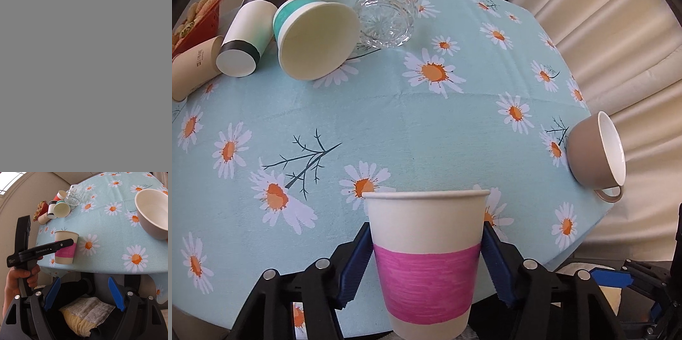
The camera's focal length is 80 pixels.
(1) Say the depth of pixel column 58, row 192. Reply in plain English.
Solution: Somewhere near 31 cm.
(2) Estimate depth: pixel column 82, row 245. Reply in plain English.
Solution: Around 24 cm.
(3) how far away is pixel column 127, row 265 from the camera in this shot
Reply in plain English.
Solution: Pixel column 127, row 265 sits about 15 cm away.
(4) Pixel column 101, row 311 or pixel column 42, row 219: which one is nearer the camera? Reply in plain English.
Solution: Pixel column 101, row 311, by the look of it.
(5) Is it pixel column 77, row 315 or pixel column 107, row 280 that's farther from the camera? Reply in plain English.
Solution: Pixel column 107, row 280 sits farther back.
(6) Using depth, how far is pixel column 127, row 265 from pixel column 58, row 192? Reply in plain English.
Solution: Close to 45 cm.
